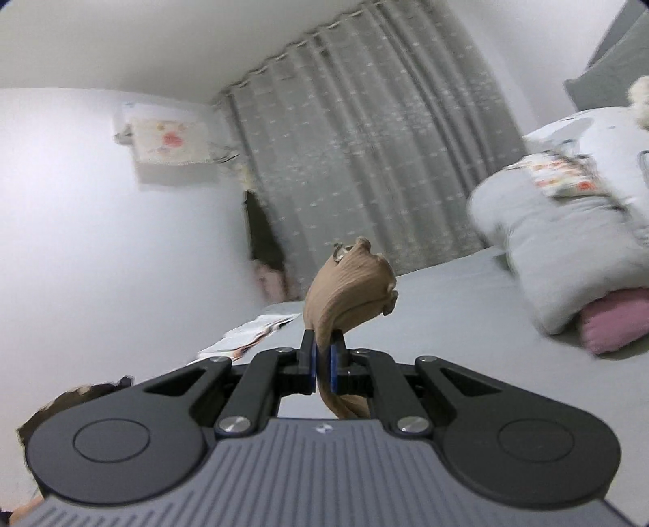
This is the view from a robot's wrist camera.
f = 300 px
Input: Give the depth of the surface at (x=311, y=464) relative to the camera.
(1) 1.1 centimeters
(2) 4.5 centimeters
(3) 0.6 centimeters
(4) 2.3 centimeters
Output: 2
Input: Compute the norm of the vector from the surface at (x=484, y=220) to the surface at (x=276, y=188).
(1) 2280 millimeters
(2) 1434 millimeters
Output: 1
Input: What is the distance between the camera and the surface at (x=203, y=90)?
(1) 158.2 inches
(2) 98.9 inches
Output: 2
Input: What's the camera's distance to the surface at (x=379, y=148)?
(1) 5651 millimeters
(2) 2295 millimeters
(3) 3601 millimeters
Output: 2
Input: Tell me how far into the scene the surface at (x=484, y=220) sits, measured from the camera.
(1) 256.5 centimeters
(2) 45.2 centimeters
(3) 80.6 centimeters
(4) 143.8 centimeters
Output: 3
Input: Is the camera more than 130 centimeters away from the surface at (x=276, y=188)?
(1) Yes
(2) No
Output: 1
